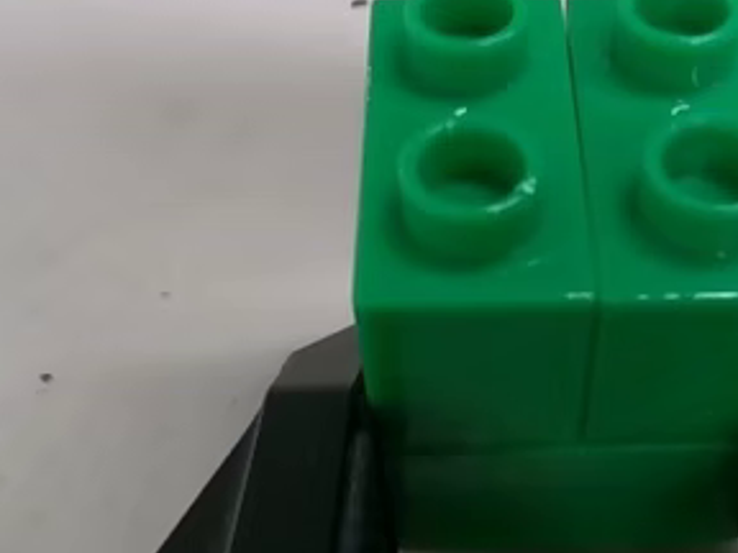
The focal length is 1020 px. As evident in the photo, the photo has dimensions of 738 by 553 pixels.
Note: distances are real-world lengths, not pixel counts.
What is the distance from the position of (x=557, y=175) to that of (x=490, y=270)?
10 millimetres

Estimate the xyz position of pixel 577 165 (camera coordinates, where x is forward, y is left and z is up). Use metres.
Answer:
(0.076, -0.016, 0.009)

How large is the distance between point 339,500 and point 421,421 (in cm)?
1.2

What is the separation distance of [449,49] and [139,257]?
0.203 ft

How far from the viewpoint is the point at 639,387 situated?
0.243 feet

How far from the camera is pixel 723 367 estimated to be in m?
0.072

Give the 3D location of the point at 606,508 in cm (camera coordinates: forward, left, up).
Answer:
(8.7, -2.1, -2.0)

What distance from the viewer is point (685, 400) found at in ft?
0.245

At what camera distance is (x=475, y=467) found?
8.3 centimetres

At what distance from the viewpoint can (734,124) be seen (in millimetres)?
73

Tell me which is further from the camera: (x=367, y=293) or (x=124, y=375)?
(x=124, y=375)

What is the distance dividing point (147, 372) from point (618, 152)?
6.3cm

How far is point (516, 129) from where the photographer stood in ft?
0.244

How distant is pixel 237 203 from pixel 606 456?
0.068 meters

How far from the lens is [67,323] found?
4.85 inches

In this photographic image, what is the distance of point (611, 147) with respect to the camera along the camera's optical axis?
0.077 metres

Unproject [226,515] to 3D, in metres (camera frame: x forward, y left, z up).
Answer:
(0.072, 0.010, -0.017)

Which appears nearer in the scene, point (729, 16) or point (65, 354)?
point (729, 16)

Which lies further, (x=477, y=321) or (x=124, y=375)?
(x=124, y=375)

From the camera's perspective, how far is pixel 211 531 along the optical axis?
0.071 m
